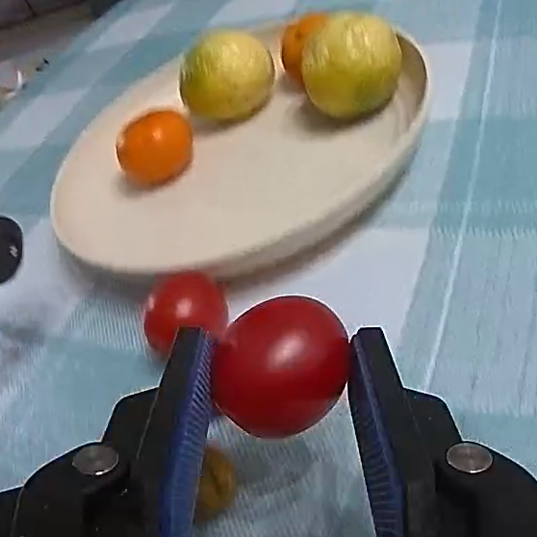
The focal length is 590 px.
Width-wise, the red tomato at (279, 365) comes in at 2.6 centimeters.
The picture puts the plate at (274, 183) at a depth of 26.8 centimeters.
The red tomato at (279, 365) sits 11.1 centimeters from the camera.
